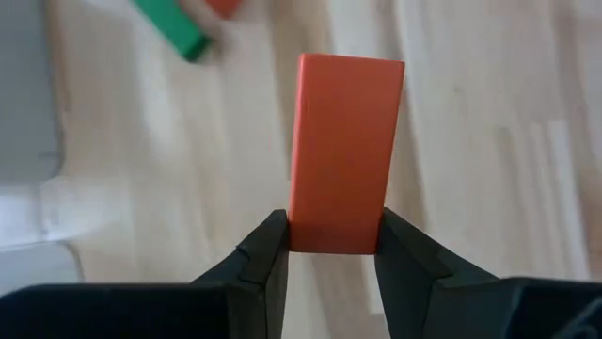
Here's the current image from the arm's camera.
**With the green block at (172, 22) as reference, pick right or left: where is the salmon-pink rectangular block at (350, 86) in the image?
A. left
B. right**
B

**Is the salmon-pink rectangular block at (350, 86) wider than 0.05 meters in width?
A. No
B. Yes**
A

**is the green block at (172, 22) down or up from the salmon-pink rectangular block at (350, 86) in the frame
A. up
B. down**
A

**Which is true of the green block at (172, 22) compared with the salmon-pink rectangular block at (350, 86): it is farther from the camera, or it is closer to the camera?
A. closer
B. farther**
B

